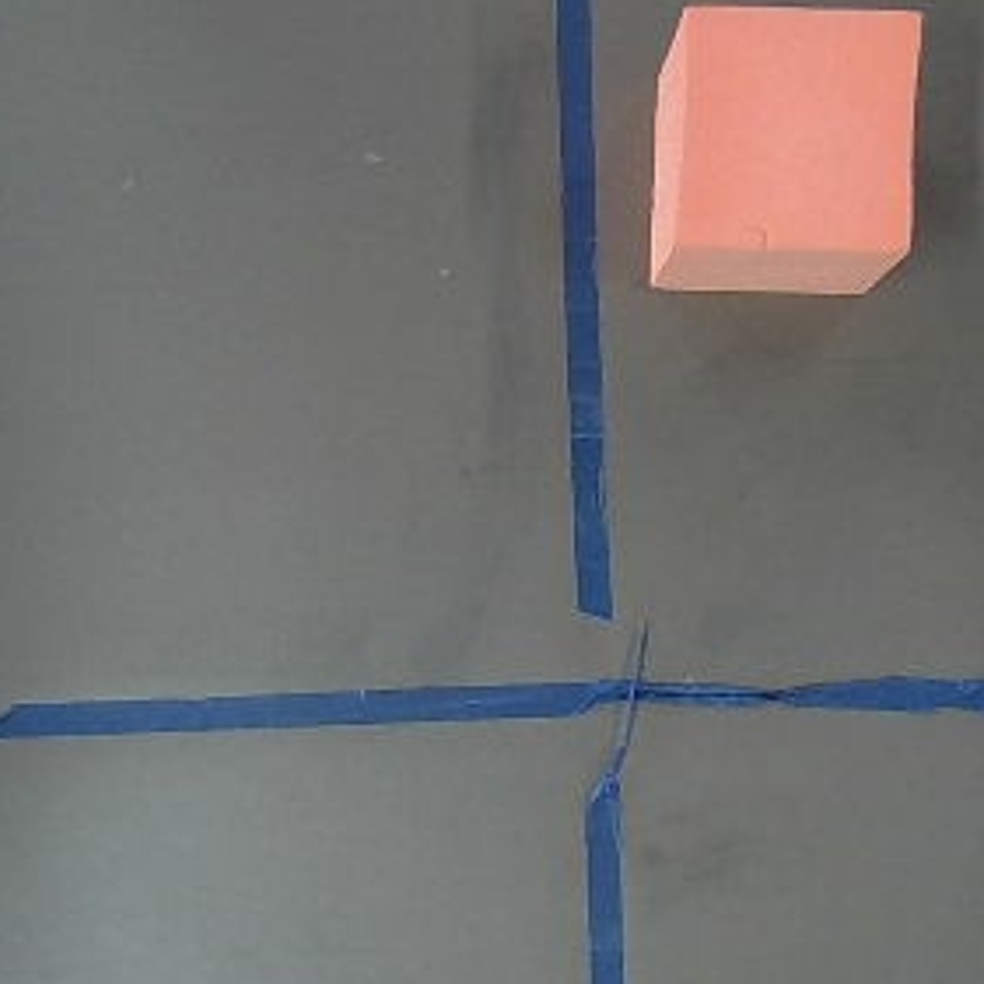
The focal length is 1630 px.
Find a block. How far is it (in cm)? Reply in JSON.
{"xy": [786, 103], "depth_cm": 41.0}
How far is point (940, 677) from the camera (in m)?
0.473
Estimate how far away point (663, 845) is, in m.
0.477
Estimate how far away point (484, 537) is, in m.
0.473
